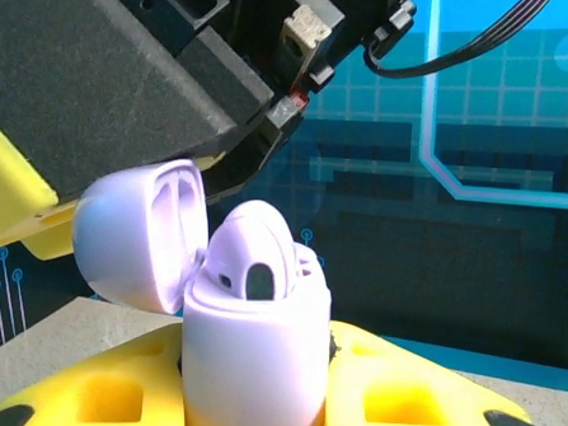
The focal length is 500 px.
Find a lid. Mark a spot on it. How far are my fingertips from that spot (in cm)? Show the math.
Where the fingertips would meet: at (255, 355), depth ≈ 9.3 cm
Lid: at (140, 219), depth ≈ 7.0 cm
Forward = object depth - fingertip depth = 7.0 - 9.3 = -2.3 cm
Right of the fingertips ≈ -1.7 cm
Down from the fingertips ≈ -2.8 cm
Total distance = √(forward² + right² + down²) = √((-2.3)² + (-1.7)² + (-2.8)²) = 4.0 cm
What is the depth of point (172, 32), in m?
0.100
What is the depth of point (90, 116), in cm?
9.1
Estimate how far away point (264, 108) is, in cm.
10.3
